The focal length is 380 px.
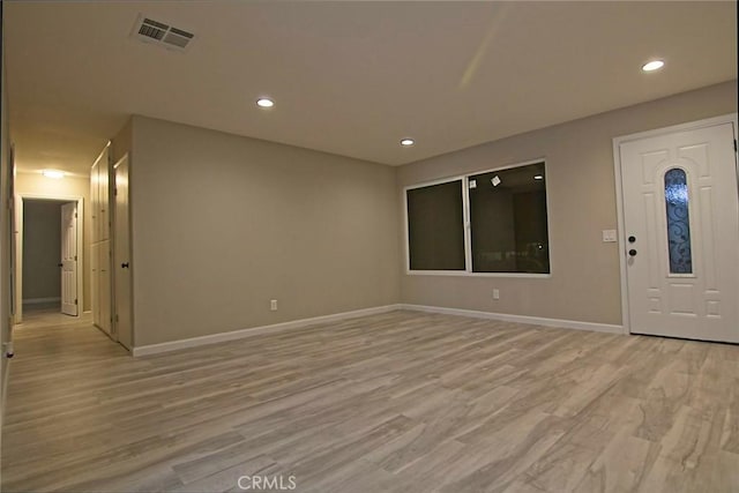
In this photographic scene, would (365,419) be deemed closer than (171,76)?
Yes

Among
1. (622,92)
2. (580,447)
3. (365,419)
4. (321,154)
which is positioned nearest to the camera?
(580,447)

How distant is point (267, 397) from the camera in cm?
257

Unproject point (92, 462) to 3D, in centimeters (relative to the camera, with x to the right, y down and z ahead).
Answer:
(-133, 103, 180)

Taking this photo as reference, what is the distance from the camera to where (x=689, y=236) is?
3.74 meters

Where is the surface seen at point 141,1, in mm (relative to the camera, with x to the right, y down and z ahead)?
(-1336, -1434, 2199)

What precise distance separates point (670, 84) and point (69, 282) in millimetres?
9069

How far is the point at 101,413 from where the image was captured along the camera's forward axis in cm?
237

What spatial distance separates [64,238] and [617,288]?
891 centimetres

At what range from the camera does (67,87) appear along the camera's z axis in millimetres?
3242

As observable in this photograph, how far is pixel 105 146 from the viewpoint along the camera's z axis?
4.96 meters

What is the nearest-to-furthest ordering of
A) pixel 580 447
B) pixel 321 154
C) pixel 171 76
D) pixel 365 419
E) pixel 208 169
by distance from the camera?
pixel 580 447, pixel 365 419, pixel 171 76, pixel 208 169, pixel 321 154

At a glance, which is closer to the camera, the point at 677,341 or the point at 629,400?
the point at 629,400

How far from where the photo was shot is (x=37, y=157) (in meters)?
5.39

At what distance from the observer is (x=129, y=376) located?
3.12 metres

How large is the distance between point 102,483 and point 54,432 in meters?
0.79

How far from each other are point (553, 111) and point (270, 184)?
11.5ft

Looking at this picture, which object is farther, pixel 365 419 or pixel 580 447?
pixel 365 419

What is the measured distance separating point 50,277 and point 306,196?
851cm

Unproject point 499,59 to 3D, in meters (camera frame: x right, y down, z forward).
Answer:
(1.03, -1.48, 2.96)

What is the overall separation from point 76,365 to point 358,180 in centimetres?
419

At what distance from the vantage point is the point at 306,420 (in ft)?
7.21

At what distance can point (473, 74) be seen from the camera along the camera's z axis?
3.21 m
